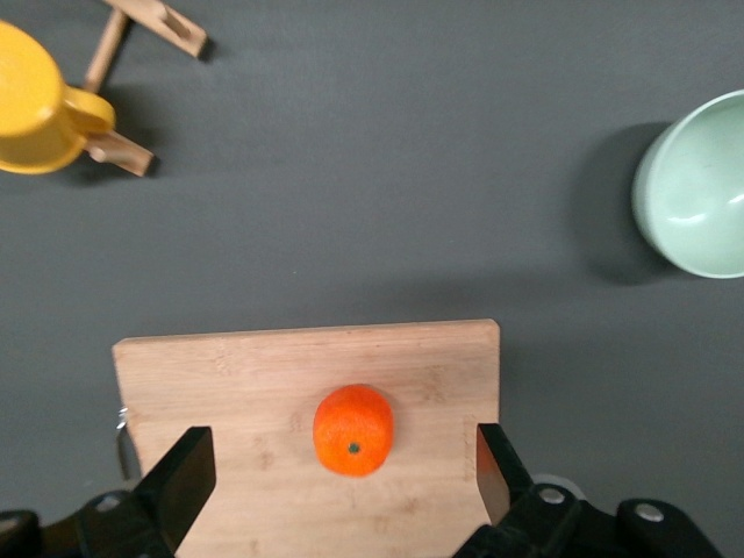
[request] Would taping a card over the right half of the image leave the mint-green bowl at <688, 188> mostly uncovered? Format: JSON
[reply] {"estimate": "no"}
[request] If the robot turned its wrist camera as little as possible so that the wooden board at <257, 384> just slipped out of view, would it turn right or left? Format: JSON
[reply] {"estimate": "right"}
